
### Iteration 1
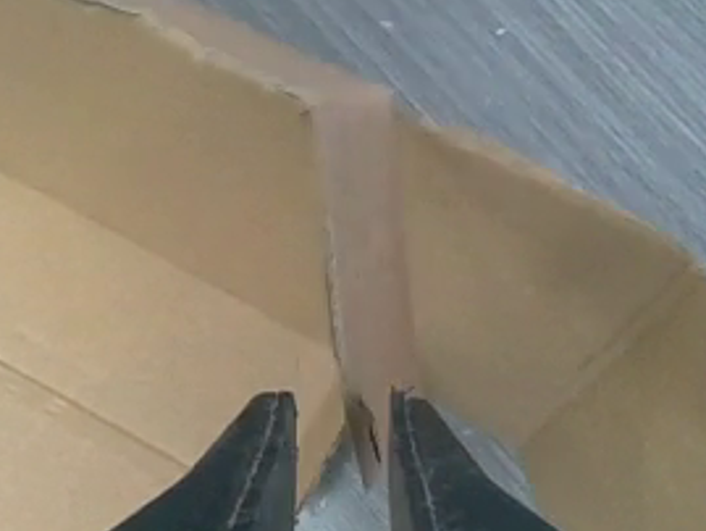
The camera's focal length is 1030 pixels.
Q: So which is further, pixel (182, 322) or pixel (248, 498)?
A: pixel (182, 322)

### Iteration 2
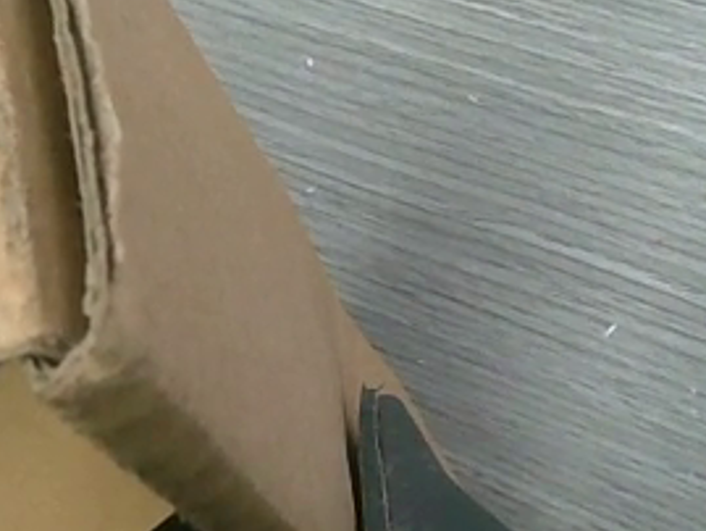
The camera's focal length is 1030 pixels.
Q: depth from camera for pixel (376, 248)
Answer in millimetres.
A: 247
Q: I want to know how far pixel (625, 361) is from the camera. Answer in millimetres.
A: 225
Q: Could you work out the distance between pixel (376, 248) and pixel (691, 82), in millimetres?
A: 83

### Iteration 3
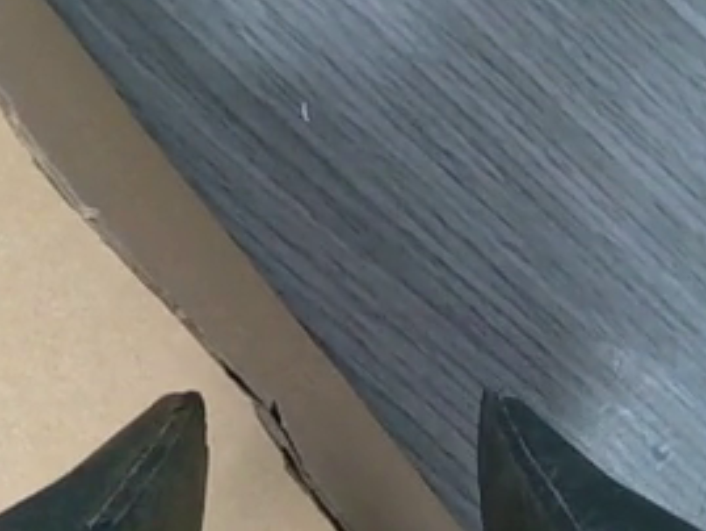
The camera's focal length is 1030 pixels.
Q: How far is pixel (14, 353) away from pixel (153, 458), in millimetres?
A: 84

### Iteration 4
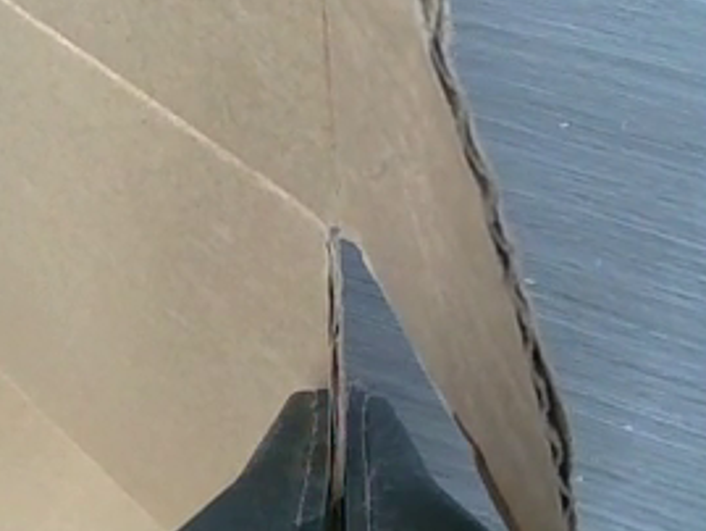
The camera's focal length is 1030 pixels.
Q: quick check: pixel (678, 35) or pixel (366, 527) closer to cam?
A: pixel (366, 527)
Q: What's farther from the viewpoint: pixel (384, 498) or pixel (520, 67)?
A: pixel (520, 67)
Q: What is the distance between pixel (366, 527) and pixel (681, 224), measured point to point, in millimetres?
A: 317
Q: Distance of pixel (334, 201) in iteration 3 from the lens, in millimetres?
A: 178
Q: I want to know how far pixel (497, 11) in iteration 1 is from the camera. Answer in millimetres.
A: 386
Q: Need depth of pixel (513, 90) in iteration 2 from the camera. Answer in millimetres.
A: 251
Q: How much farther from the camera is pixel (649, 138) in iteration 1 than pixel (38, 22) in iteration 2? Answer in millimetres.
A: 307
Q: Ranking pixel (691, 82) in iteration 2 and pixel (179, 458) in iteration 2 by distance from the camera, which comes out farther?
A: pixel (691, 82) in iteration 2
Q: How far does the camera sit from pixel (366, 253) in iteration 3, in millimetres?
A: 180
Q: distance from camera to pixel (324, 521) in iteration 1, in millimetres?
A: 349
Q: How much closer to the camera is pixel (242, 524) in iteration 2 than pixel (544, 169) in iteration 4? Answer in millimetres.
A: 325
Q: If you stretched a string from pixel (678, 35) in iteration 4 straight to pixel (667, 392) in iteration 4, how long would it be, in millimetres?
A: 142
